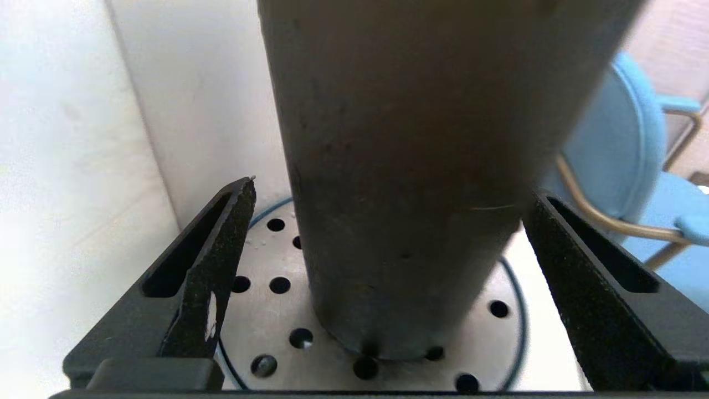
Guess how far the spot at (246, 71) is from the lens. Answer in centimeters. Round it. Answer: 13 cm.
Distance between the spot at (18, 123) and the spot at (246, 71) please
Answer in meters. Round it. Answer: 0.07 m.
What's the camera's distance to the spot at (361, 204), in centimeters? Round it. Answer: 9 cm.
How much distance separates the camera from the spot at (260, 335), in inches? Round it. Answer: 5 in.
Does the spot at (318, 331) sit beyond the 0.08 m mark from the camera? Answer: Yes.
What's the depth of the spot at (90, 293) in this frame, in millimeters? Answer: 114 mm.
